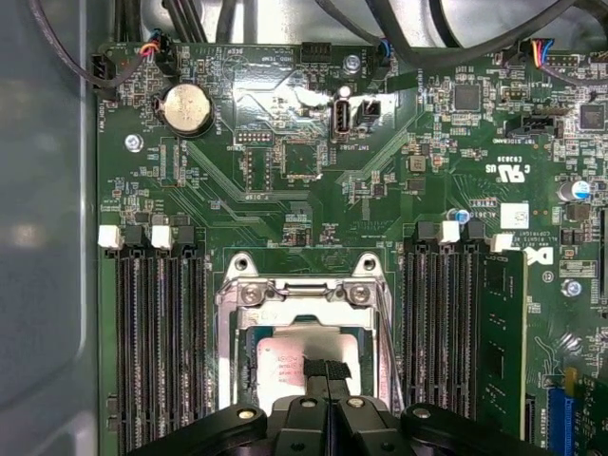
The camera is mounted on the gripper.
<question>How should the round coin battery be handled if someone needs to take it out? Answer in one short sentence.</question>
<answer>With the power off, release it gently from its holder and avoid prying with metal tools.</answer>
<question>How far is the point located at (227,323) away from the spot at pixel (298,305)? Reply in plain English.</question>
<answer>Somewhere around 3.3 centimeters.</answer>
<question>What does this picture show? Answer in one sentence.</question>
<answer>It shows a green circuit board with a processor in its socket, memory slots on both sides, cables along the top, and a black gripper in front of the processor.</answer>
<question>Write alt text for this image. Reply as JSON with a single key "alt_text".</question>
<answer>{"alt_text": "Overhead view of a green computer motherboard in a metal case, with a black gripper reaching in from the bottom edge."}</answer>
